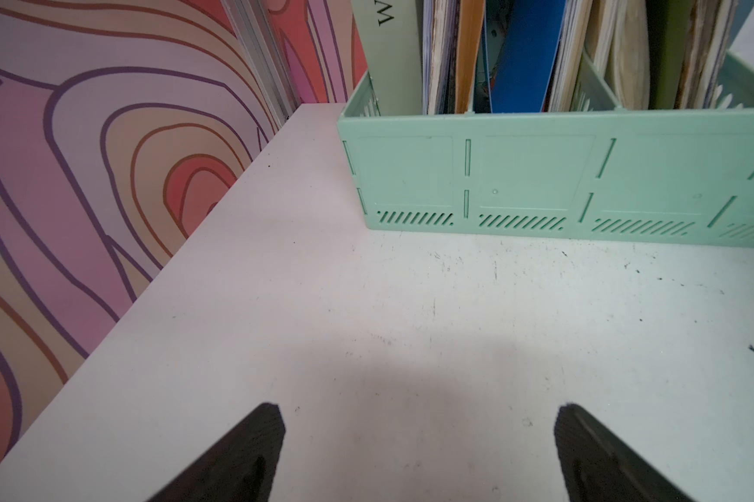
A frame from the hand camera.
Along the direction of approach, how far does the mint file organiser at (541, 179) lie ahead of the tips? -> 126 millimetres
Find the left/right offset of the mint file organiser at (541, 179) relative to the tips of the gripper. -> 80 millimetres right
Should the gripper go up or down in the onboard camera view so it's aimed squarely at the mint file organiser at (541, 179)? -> Up
